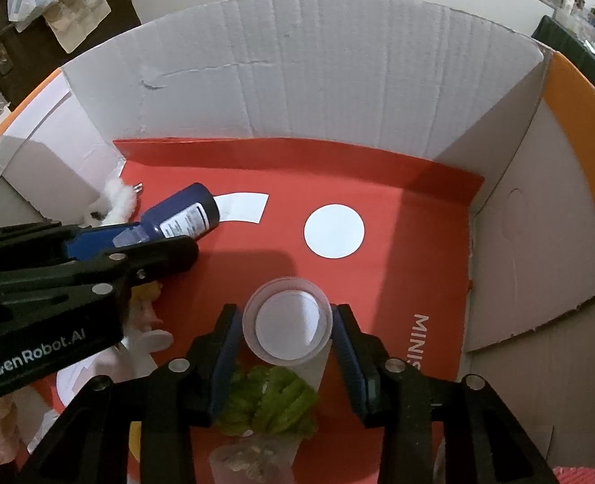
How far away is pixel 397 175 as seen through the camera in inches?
6.21

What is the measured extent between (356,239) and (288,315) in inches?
2.30

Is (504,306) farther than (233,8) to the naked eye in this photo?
No

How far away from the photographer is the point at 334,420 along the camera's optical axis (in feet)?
0.36

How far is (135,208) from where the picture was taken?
18.4 cm

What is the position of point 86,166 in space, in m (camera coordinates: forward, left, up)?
(0.171, 0.169, 0.061)

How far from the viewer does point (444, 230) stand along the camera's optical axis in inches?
5.72

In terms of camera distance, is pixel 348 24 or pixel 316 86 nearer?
pixel 348 24

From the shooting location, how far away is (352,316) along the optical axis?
10.6cm

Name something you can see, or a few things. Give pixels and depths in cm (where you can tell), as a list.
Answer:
- clear cup [286,325]
- red box floor [399,278]: 13.8 cm
- green leaves [273,399]

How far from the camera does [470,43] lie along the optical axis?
0.08 meters

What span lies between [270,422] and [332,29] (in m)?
0.17

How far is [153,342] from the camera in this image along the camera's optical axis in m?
0.12

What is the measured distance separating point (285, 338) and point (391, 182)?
11.1 cm

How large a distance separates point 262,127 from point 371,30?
91mm

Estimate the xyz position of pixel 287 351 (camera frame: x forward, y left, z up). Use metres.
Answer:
(0.112, 0.004, -0.047)

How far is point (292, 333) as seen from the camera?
116 millimetres
